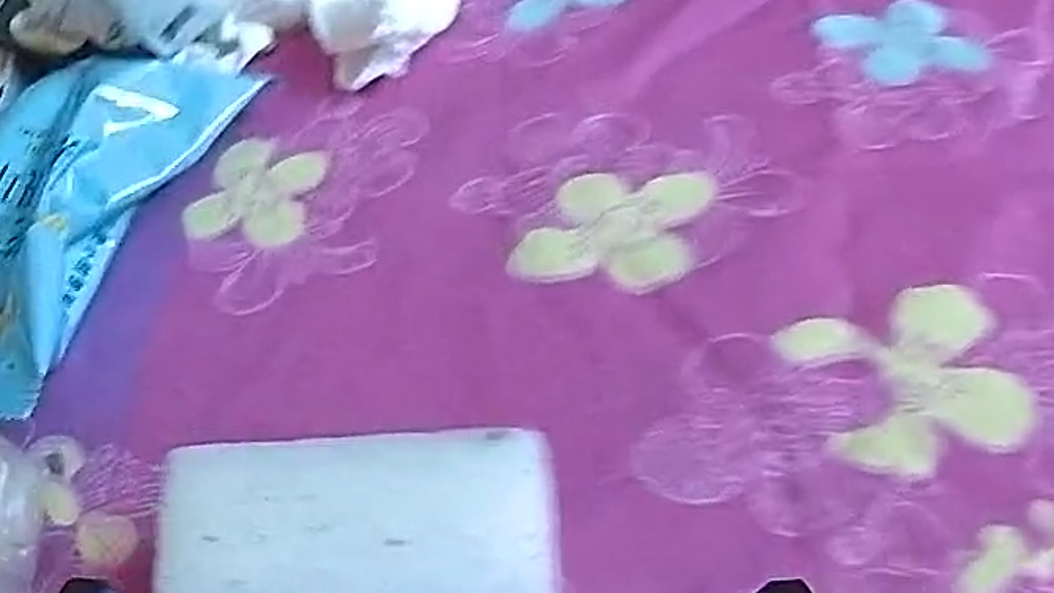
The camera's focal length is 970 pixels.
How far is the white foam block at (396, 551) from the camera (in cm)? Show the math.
Physical size ~ 5.7 cm
Endpoints: (155, 564), (556, 544)
Size in the image = sqrt((556 - 155)**2 + (564 - 544)**2) = 401 px
Distance = focal length * physical size / size in the image = 970 * 5.7 / 401 = 13.8 cm
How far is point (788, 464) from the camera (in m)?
0.163
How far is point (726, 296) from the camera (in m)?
0.186
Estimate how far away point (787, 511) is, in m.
0.158
